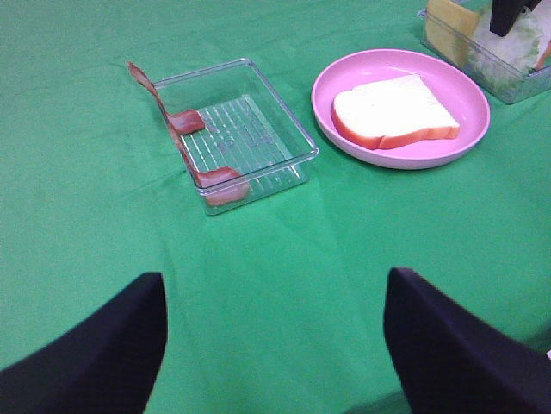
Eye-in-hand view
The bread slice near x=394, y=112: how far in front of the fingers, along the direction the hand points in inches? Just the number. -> 15.9
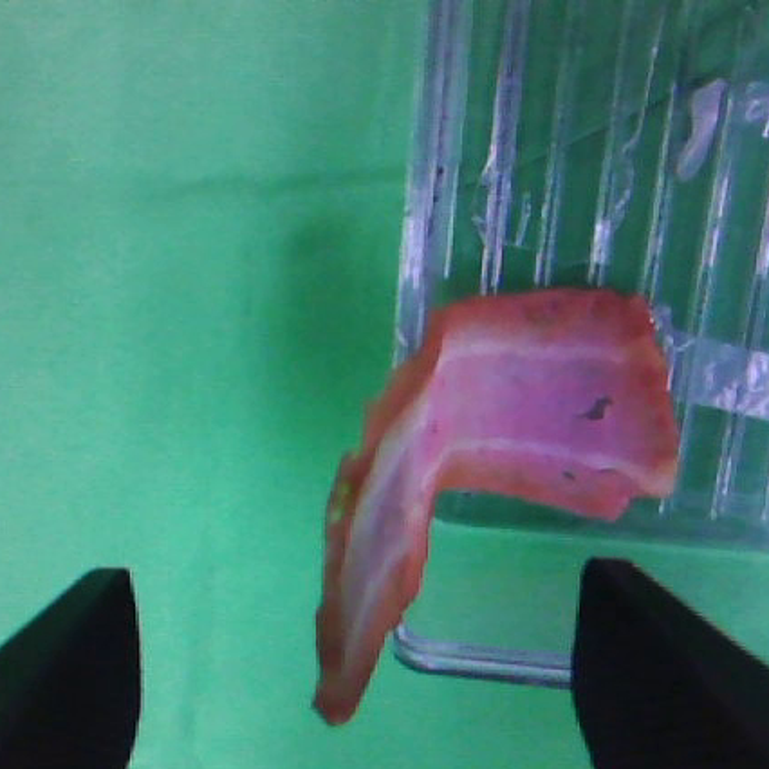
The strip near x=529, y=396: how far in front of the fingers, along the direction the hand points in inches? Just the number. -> 2.9
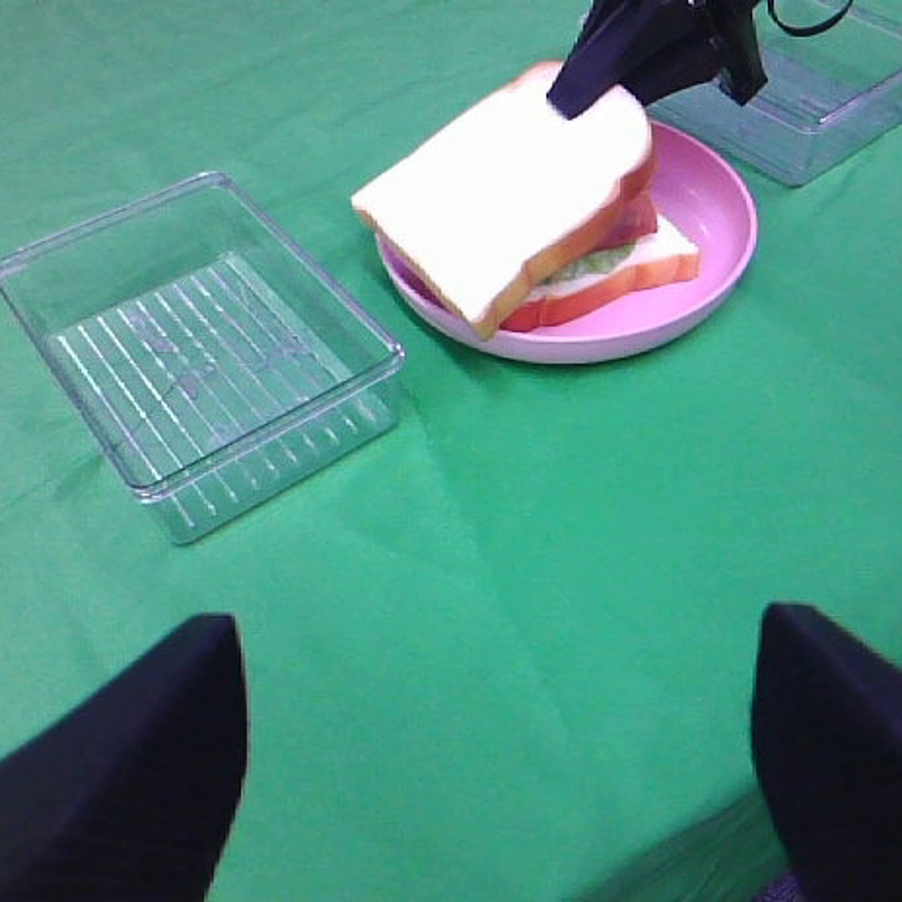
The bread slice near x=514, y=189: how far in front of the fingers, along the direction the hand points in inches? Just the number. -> 15.0
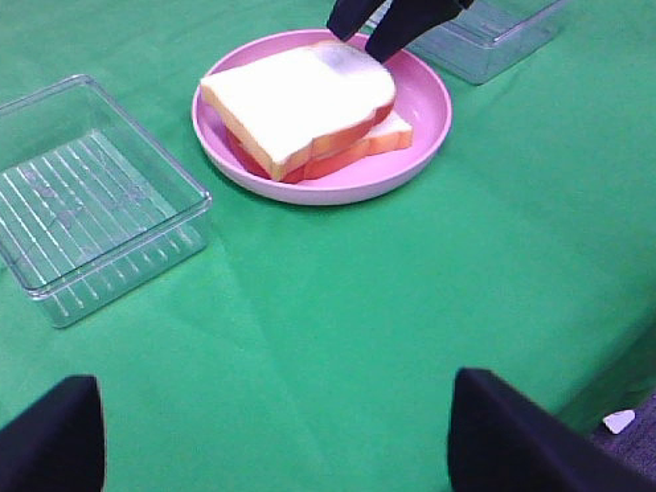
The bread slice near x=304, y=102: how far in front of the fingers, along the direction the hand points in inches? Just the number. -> 16.4
